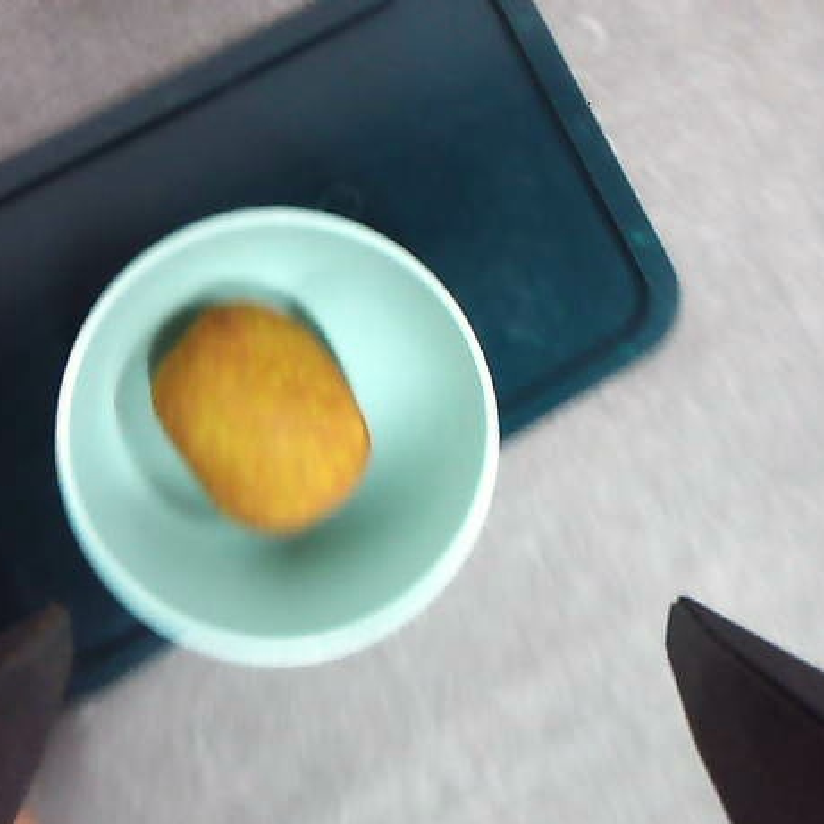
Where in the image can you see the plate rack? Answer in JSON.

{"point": null}

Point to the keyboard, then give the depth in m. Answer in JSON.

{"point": null, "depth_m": null}

In the approach direction, what's the distance between the fingertips and the bowl at pixel (x=449, y=519), in m? Answer in JSON.

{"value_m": 0.11}

